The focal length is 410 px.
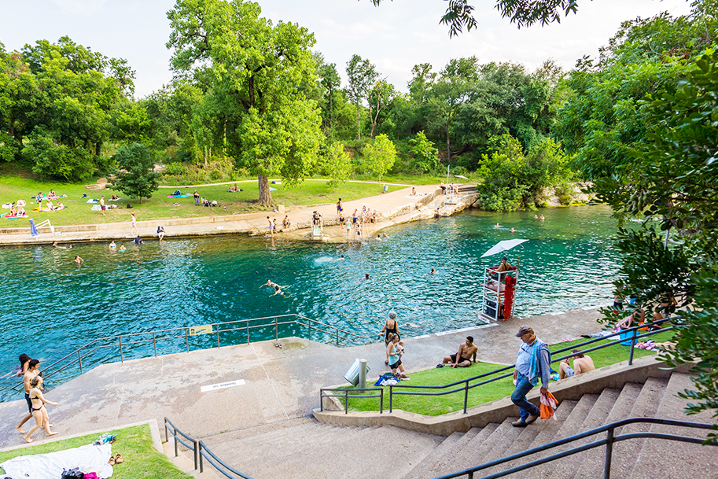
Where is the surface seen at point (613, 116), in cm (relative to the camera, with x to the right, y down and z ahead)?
(1035, -500, 1787)

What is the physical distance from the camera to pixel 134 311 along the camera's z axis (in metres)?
18.3

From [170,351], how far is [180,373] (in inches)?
165

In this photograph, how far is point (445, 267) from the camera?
25.9 m

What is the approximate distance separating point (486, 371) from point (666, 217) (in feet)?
23.5

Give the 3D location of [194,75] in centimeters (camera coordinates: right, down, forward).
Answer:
(-1661, -1644, 4145)

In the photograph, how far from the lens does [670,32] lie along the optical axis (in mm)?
14775

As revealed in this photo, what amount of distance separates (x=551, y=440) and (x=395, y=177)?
5924 cm

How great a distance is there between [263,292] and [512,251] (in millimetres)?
18037

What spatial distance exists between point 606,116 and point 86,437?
69.6ft

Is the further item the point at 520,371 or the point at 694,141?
the point at 520,371

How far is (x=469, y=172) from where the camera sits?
6559 cm

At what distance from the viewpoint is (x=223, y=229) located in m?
33.0

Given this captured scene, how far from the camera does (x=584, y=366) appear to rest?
355 inches

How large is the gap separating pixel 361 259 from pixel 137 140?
42189 millimetres

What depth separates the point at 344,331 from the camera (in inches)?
610

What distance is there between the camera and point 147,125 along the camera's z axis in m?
54.2

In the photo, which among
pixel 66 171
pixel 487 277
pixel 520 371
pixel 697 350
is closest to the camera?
pixel 697 350

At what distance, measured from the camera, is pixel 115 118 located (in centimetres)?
5229

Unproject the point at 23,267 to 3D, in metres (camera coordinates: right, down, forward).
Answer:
(-20.39, 1.66, 23.93)

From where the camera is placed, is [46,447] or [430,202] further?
[430,202]

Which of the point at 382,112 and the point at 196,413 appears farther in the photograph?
the point at 382,112

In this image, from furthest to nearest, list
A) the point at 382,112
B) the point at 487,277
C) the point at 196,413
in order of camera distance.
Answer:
1. the point at 382,112
2. the point at 487,277
3. the point at 196,413
